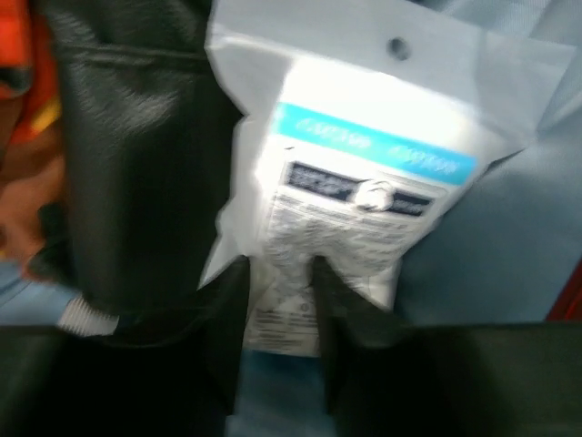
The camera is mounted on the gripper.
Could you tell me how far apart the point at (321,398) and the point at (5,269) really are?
The distance of the point at (321,398) from the point at (5,269) is about 16.5 cm.
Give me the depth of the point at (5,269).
The point at (5,269) has a depth from the camera of 17.5 cm.
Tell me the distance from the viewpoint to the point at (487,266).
Along the camera's viewing axis, the point at (487,266) is 11.6 cm out.
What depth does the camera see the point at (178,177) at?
The range from the camera to the point at (178,177) is 12.5 cm.
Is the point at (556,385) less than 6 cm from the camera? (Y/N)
Y.
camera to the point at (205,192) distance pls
Relative to the camera, the point at (205,192) sits at a depth of 13.0 cm.
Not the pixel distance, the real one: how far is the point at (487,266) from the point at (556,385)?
The direct distance between the point at (487,266) and the point at (556,385) works out to 9.5 cm.
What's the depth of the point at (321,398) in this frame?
Seen from the camera, the point at (321,398) lies at a depth of 14.0 cm.
